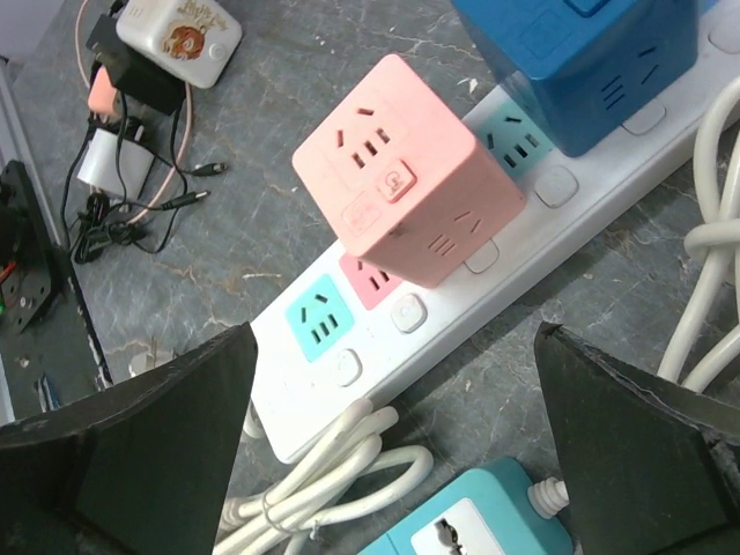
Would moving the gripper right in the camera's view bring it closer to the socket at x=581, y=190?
Yes
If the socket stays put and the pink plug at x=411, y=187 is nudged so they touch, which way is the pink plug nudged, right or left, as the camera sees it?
Right
